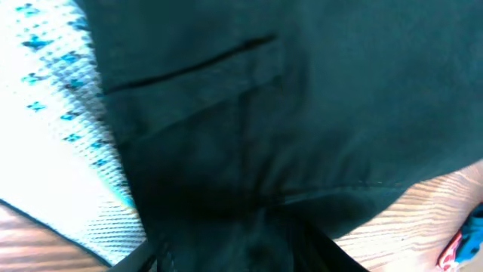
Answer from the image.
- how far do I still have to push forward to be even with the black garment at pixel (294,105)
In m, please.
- 0.026 metres
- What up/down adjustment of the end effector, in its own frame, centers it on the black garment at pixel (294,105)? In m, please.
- 0.039 metres up
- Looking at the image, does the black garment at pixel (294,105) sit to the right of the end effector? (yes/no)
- yes
